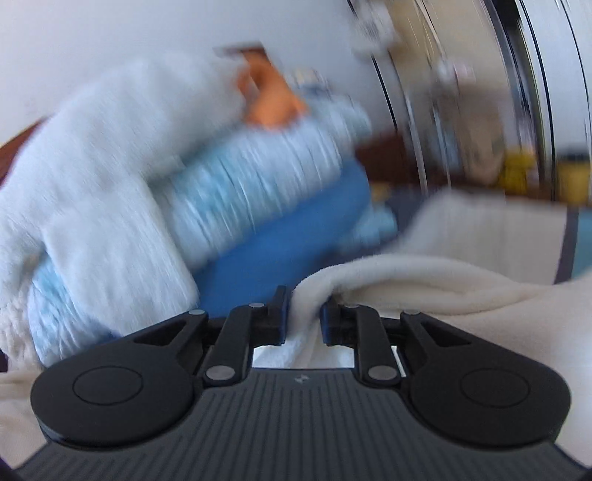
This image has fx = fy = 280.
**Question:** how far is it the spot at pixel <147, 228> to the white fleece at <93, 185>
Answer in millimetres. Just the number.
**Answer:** 89

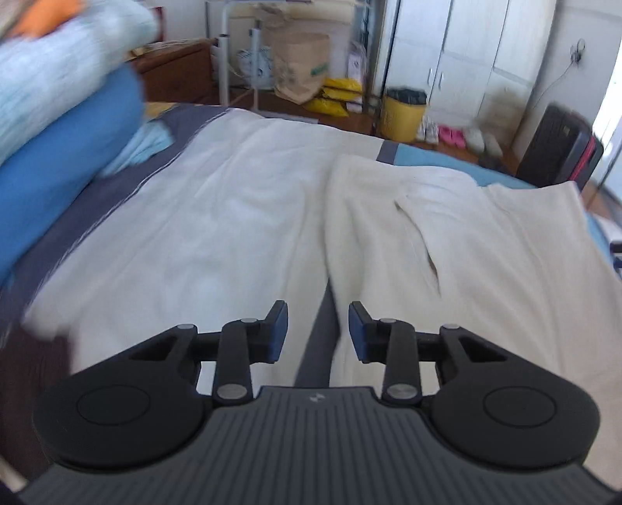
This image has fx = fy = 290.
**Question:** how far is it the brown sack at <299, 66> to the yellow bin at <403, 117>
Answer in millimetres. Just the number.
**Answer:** 544

